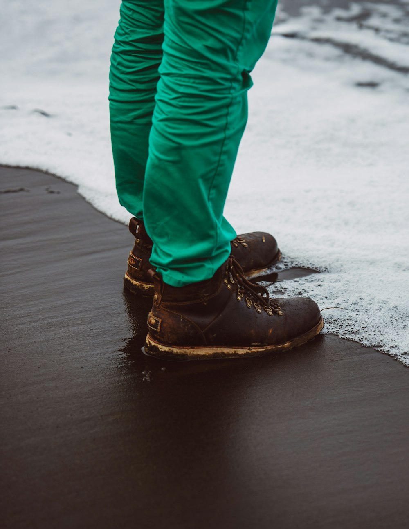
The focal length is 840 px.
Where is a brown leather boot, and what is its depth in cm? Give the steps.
Position in the image: (226, 318)
Endpoints: (148, 318), (321, 318)
Apparent span = 321 - 148 = 173 px
True span ≈ 28.3 cm
Distance = focal length × true span / apparent span = 840 × 28.3 / 173 = 137.4 cm
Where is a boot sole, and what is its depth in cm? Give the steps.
Position in the image: (224, 351)
Endpoints: (146, 353), (321, 329)
Apparent span = √((321 - 146)² + (353 - 329)²) = 177 px
True span ≈ 29.0 cm
Distance = focal length × true span / apparent span = 840 × 29.0 / 177 = 137.6 cm
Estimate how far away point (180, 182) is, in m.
1.250
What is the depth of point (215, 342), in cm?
137.1
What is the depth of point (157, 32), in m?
1.422
